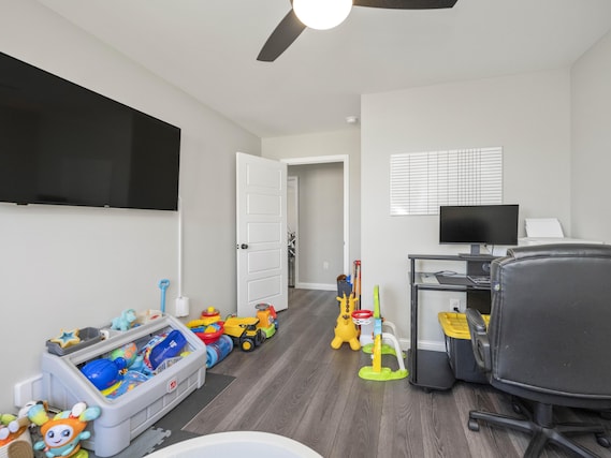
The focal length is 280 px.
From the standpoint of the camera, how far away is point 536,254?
109 centimetres

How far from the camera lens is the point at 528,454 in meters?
1.25

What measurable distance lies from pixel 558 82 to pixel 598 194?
3.34ft

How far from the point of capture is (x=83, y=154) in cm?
182

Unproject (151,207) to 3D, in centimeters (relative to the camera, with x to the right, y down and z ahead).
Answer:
(-123, -17, 232)

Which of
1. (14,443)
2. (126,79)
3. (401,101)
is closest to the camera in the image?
(14,443)

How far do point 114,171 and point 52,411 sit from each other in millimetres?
1464

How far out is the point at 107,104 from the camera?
76.8 inches

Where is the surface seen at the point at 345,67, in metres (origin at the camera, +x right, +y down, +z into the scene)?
(0.33, -1.30, 2.23)

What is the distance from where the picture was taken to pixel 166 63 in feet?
7.47

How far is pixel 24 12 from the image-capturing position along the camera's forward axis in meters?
1.63

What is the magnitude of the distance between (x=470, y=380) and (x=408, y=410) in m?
0.58

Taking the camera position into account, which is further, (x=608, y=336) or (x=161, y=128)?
(x=161, y=128)

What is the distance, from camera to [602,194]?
5.94ft

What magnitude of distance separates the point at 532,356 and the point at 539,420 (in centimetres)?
51

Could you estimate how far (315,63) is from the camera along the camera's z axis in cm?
220

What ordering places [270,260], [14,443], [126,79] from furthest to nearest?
[270,260], [126,79], [14,443]

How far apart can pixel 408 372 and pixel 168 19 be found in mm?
2930

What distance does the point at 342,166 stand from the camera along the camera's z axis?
483 centimetres

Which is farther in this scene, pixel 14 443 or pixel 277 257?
pixel 277 257

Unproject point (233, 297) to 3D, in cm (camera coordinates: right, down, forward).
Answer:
(-87, 85, 349)

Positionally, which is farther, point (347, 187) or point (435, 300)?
point (347, 187)

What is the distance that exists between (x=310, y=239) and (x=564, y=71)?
3848 mm
